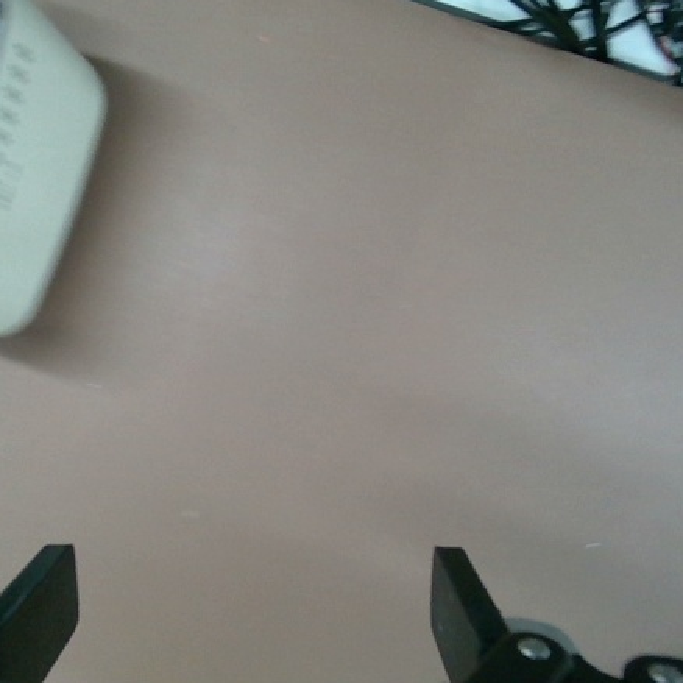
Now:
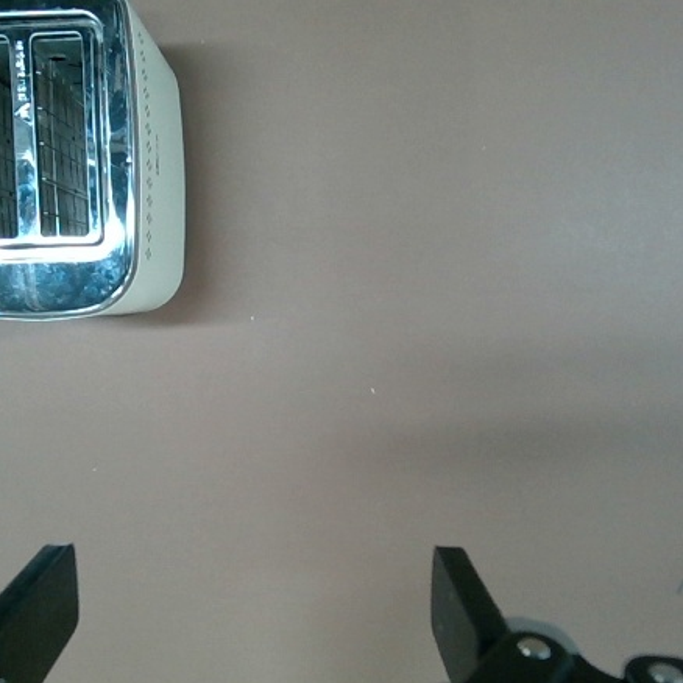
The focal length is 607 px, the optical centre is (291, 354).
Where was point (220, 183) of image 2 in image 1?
[112, 227]
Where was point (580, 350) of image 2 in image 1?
[428, 559]
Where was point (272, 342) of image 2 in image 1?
[103, 417]
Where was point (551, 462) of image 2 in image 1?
[351, 666]
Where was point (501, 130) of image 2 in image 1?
[432, 289]
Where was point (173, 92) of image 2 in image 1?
[83, 115]
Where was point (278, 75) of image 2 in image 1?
[216, 137]
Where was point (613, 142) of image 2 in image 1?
[548, 351]
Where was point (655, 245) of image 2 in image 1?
[551, 479]
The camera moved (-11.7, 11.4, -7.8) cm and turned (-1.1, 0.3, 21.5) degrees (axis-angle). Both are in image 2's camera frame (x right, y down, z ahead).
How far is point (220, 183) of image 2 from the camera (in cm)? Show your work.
In image 1: (112, 227)
Lens distortion: small
Corrected for the turn = (112, 227) rotated by (1.1, -0.3, -21.5) degrees = (72, 290)
Parallax in x = 72 - 220 = -148 px
Pixels from centre = 72 - 291 = -219 px
Depth = (focal length · move right - pixels from centre · move ahead) / parallax = (607 · (-11.7) - (-219) · (-7.8)) / (-148) = (-7101.9 - 1708.2) / (-148) = -8810.1 / (-148) = 59.5 cm
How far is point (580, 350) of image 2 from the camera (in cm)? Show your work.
In image 1: (428, 559)
Lens distortion: small
Corrected for the turn = (428, 559) rotated by (1.1, -0.3, -21.5) degrees = (487, 483)
Parallax in y = 483 - 350 = 133 px
Pixels from centre = 483 - 354 = 129 px
Depth = (focal length · move down - pixels from centre · move ahead) / parallax = (607 · 11.4 - 129 · (-7.8)) / 133 = (6919.8 - (-1006.2)) / 133 = 7926 / 133 = 59.6 cm
